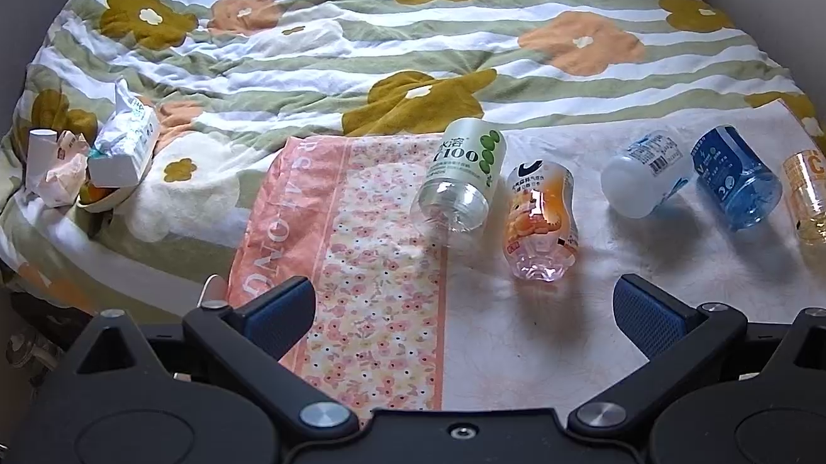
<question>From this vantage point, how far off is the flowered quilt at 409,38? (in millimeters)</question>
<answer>Looks like 1054 mm.</answer>
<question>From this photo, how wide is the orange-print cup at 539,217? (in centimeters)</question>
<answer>Approximately 5.3 cm.</answer>
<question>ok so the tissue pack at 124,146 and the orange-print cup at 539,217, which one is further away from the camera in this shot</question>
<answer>The tissue pack lies farther out.</answer>
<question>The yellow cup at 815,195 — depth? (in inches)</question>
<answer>The camera is 13.9 in from the yellow cup at 815,195.</answer>
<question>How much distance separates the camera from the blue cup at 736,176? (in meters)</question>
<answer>Approximately 0.372 m.</answer>
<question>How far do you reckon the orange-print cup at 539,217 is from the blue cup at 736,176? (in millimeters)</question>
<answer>194 mm or so.</answer>
